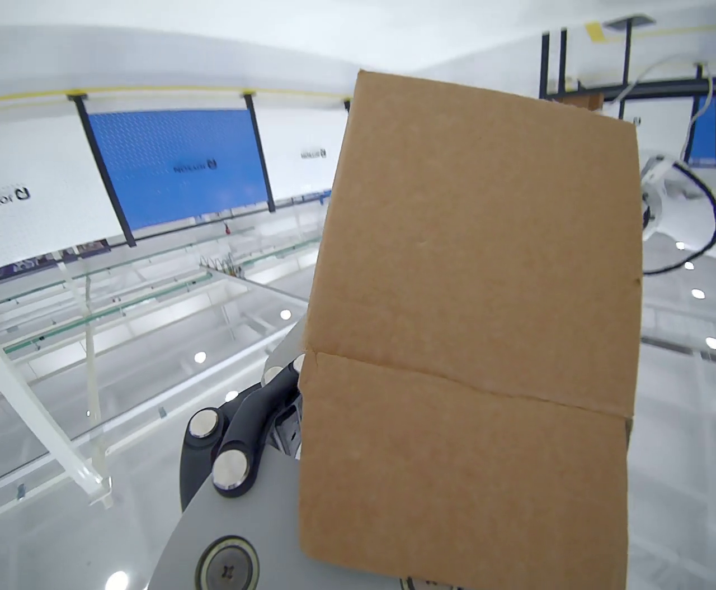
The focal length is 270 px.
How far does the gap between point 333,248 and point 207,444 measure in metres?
0.062

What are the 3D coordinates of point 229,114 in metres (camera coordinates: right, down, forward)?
(-0.746, -1.110, 1.690)

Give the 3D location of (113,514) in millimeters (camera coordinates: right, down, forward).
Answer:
(-2421, 2400, 2567)

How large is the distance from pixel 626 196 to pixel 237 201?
6.680 ft

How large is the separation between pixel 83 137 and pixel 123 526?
358.2 cm

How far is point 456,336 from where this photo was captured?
52 mm

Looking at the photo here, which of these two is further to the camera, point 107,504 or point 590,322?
point 107,504

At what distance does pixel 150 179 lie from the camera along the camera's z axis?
1511 millimetres

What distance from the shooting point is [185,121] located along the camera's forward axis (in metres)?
1.552

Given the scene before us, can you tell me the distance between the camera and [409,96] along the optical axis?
2.64 inches

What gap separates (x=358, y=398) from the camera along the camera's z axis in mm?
51

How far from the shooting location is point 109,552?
2323 mm

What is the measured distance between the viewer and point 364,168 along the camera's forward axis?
6.4 cm

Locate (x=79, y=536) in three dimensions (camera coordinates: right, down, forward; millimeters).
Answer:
(-2679, 2536, 2366)

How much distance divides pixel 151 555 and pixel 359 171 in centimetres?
400.6

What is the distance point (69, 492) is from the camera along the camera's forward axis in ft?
8.511

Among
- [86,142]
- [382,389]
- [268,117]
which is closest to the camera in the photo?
[382,389]

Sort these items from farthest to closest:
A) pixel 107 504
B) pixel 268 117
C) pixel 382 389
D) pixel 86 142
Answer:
pixel 107 504, pixel 268 117, pixel 86 142, pixel 382 389

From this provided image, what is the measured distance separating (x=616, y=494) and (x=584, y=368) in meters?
0.023

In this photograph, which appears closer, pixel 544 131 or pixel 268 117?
pixel 544 131

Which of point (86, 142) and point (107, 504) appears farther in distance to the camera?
point (107, 504)

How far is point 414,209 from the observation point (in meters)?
0.060

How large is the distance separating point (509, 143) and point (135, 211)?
193.8cm
